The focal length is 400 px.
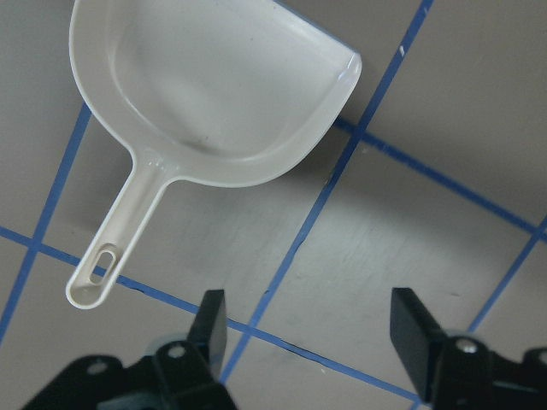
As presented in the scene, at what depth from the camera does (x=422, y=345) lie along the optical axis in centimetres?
11.3

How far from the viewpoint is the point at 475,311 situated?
463 millimetres

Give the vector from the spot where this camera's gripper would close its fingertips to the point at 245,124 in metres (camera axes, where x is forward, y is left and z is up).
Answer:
(0.220, 0.044, 0.114)

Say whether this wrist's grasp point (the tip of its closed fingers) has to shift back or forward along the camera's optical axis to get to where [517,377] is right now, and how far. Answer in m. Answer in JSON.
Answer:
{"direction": "back", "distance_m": 0.062}

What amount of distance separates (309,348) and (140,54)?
35.4 centimetres

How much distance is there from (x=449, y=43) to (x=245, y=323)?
353mm

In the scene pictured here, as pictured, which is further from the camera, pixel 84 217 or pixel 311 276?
pixel 311 276

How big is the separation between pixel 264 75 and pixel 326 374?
342 millimetres

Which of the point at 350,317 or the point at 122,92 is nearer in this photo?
the point at 122,92

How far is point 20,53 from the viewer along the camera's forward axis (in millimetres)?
351

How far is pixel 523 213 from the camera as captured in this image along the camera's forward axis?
434 millimetres

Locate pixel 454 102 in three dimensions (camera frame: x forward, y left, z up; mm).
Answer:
(394, -172, 101)

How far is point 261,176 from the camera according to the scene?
38.3 cm

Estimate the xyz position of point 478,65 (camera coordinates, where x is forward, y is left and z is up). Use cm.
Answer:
(38.6, -19.2, 13.5)

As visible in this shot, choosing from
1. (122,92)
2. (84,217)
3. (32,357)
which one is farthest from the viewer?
(32,357)

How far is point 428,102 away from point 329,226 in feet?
0.517

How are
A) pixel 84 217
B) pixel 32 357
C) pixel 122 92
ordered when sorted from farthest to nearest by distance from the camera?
pixel 32 357, pixel 84 217, pixel 122 92

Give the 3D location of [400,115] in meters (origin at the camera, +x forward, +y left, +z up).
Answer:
(0.394, -0.118, 0.087)

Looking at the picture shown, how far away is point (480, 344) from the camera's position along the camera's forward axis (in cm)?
10.3

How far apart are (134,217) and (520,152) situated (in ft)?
1.258

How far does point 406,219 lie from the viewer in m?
0.424

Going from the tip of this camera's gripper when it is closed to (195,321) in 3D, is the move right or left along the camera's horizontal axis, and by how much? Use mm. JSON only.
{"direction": "left", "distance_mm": 37}

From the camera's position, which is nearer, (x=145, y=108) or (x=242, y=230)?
(x=145, y=108)

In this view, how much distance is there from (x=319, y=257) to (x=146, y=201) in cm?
19.2

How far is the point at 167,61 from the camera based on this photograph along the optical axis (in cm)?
35.8

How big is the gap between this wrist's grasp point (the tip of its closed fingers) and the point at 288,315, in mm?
297

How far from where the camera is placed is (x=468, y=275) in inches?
17.68
